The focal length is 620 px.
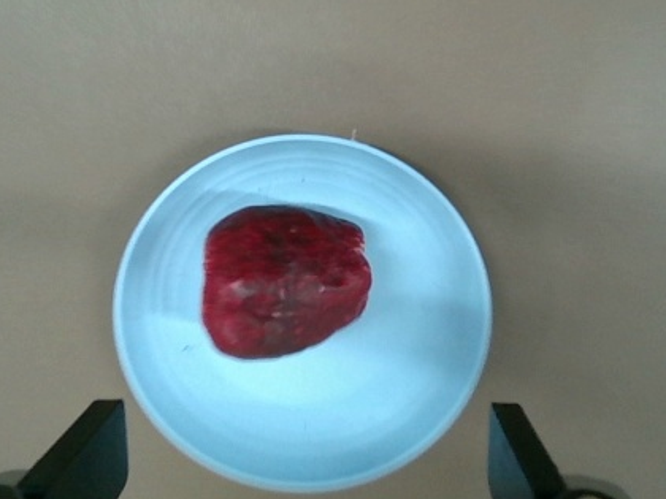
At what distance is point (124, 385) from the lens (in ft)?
1.207

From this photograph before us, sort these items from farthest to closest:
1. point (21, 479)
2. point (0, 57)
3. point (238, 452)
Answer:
1. point (238, 452)
2. point (0, 57)
3. point (21, 479)

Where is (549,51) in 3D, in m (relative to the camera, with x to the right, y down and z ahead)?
(0.117, -0.107, 0.322)

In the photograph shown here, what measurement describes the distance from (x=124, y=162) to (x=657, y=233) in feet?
0.994

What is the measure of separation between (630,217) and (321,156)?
180mm

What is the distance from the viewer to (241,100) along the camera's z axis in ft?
1.073

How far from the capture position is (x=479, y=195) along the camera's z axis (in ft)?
1.122

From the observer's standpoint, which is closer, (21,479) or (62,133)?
(21,479)

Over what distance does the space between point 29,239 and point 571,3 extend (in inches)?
12.74

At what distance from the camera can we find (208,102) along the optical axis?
327mm

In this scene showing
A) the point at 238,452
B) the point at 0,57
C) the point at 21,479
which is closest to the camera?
the point at 21,479

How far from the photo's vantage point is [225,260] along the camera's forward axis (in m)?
0.274

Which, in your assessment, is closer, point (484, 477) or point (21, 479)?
point (21, 479)

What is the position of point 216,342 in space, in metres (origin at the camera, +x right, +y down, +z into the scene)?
(-0.054, 0.043, 0.290)

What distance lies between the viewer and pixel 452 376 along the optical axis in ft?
1.143

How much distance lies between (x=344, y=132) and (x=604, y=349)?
0.201 metres

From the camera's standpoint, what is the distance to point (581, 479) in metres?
0.385

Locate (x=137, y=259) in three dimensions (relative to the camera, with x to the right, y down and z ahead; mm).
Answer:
(-102, 5, 324)

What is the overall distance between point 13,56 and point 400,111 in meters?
0.208

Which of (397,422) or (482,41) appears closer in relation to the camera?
(482,41)

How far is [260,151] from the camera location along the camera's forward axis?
1.055 ft

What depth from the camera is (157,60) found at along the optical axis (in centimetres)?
32.1

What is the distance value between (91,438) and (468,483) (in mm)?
302
